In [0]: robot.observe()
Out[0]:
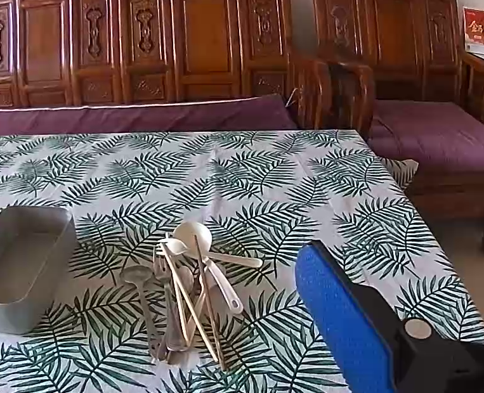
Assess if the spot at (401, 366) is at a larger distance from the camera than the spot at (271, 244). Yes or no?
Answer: No.
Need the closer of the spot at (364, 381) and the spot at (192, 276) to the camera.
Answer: The spot at (364, 381).
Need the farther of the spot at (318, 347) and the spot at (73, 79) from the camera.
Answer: The spot at (73, 79).
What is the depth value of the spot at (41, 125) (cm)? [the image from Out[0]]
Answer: 127.7 cm.
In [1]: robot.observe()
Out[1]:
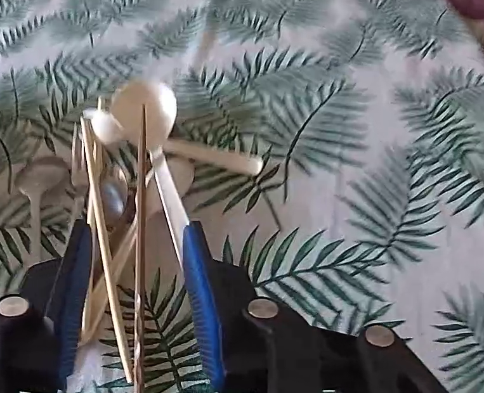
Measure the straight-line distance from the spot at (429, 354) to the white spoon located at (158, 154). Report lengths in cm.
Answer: 22.9 cm.
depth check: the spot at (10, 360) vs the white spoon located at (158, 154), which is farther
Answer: The white spoon located at (158, 154).
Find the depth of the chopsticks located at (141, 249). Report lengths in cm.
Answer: 23.6 cm.
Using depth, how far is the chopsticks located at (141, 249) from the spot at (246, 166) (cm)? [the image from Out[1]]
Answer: 9.6 cm.
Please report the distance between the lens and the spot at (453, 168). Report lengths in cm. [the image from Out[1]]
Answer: 29.4 cm.
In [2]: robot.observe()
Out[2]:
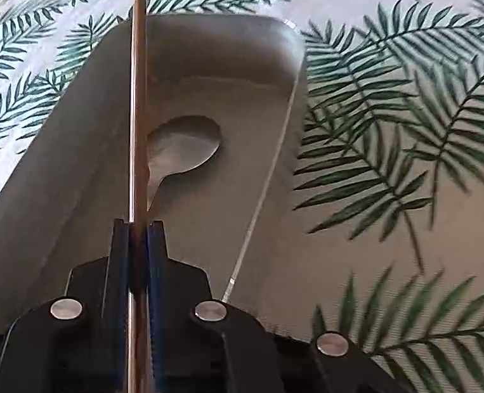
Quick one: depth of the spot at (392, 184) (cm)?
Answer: 19.8 cm.
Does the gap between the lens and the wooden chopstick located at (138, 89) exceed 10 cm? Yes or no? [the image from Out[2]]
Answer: Yes.
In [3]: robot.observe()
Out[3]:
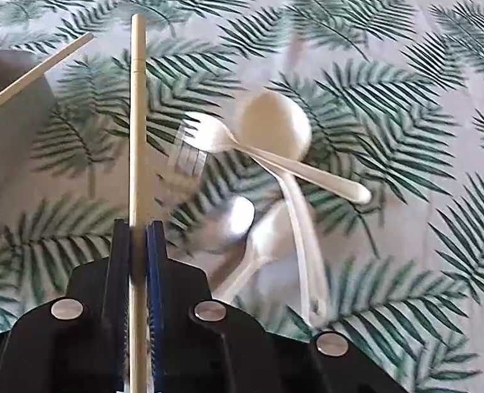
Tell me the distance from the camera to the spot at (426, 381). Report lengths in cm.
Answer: 20.3 cm.
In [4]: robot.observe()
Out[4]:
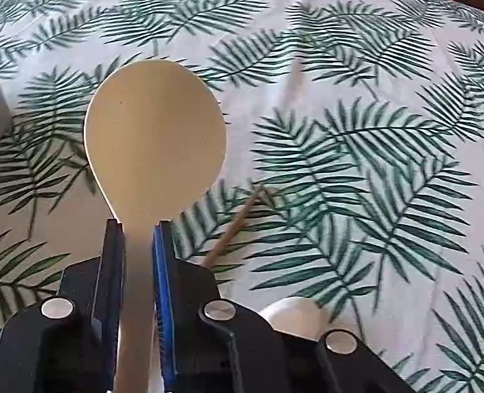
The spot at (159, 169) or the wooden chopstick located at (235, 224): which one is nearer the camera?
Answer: The spot at (159, 169).
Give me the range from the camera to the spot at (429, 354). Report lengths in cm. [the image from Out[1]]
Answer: 20.8 cm.
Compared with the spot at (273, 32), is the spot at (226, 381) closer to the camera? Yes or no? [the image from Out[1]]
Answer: Yes.
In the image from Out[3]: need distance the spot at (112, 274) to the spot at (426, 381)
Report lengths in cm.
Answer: 21.0 cm.
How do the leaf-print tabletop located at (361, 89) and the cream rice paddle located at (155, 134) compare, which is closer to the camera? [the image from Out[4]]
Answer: The cream rice paddle.
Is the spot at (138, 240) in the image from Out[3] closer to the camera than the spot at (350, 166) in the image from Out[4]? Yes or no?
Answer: Yes.
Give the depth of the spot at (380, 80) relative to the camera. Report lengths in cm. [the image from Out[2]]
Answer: 23.0 cm.
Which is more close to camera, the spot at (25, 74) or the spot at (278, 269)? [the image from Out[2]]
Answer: The spot at (278, 269).
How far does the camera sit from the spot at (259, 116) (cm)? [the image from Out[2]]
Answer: 22.8 cm.
